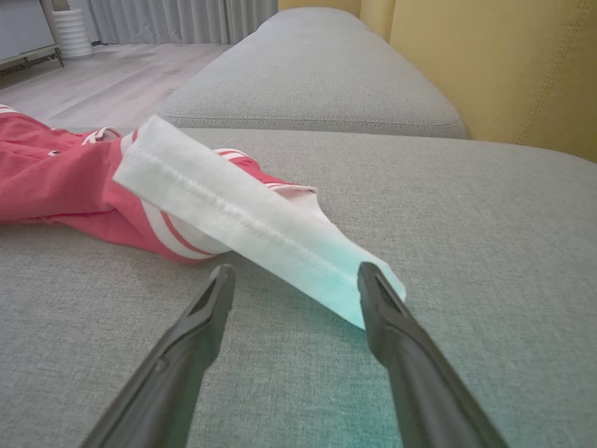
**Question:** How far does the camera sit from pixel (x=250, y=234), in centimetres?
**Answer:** 13.0 centimetres

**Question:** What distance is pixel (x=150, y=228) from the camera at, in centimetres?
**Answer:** 14.7 centimetres

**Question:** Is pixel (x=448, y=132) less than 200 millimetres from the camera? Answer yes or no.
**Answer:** no

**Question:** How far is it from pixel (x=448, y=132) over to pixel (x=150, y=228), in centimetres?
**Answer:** 50.6 centimetres

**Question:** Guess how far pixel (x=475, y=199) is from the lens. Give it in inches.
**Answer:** 9.1 inches

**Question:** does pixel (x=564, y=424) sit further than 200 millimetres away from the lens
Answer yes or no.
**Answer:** no

